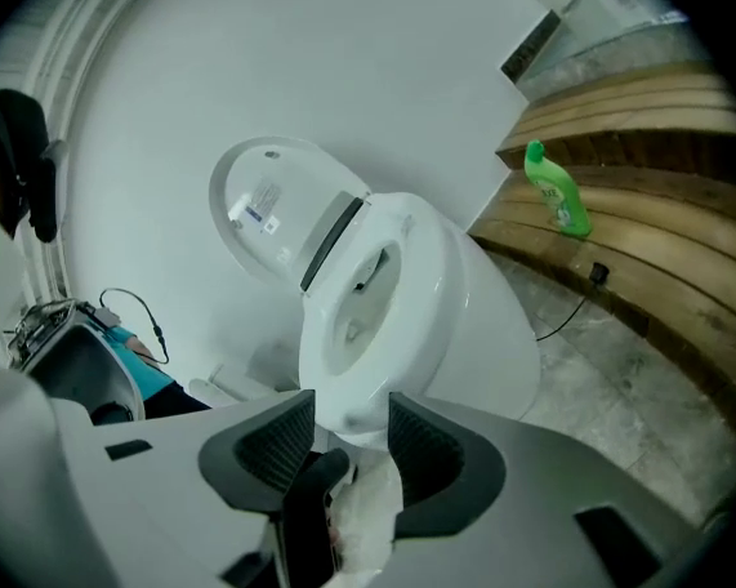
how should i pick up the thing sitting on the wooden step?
grip the green bottle gently around its body and keep it upright so nothing spills.
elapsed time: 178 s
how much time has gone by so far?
178 seconds
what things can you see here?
toilet, green bottle, wooden steps, black plug, gripper
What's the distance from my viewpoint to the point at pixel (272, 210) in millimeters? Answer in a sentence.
Seen from the camera, the point at pixel (272, 210) lies at a depth of 549 mm.
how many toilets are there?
there is one toilet.
